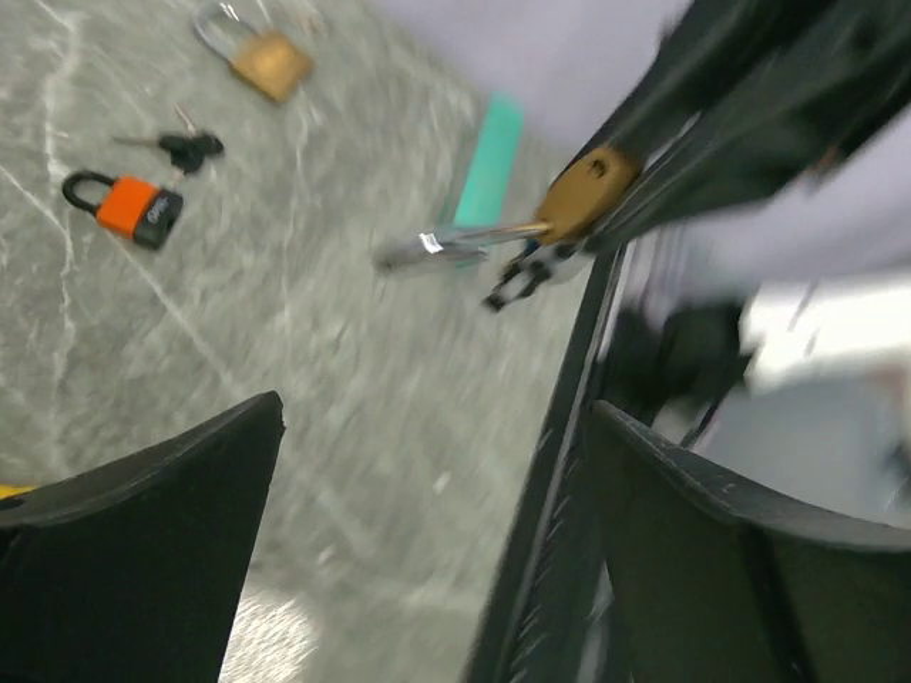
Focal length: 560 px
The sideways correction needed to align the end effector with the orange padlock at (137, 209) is 22.0cm left.
